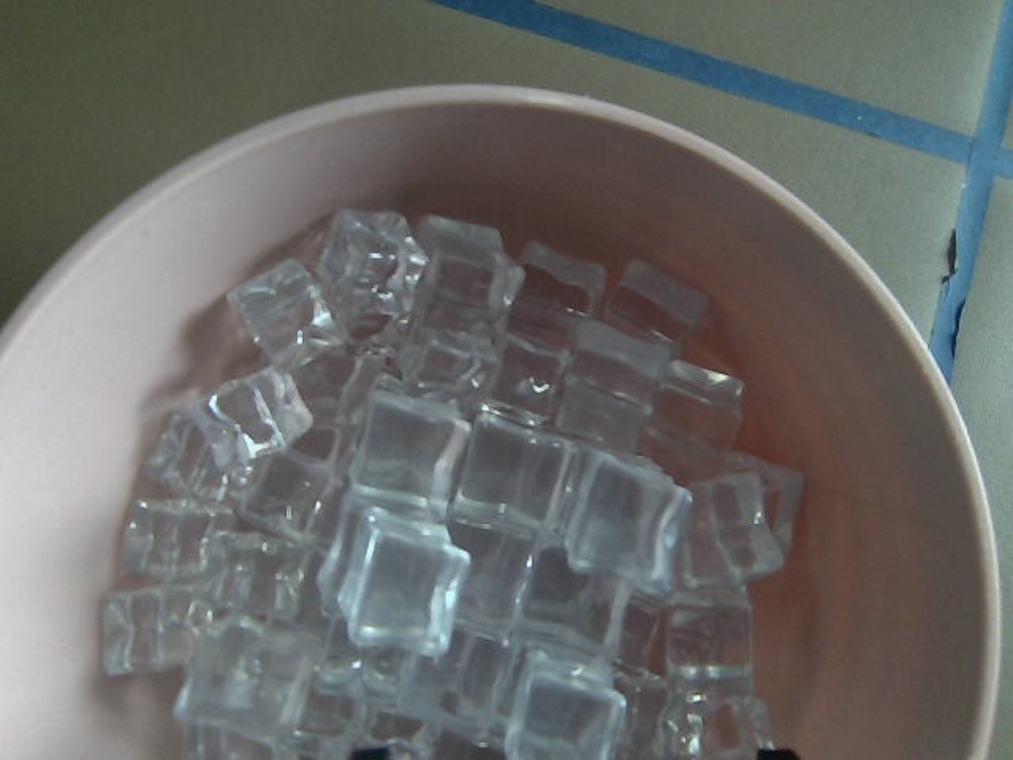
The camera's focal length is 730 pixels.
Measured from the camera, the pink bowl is 16.9cm away.
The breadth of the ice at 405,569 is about 2.5cm.
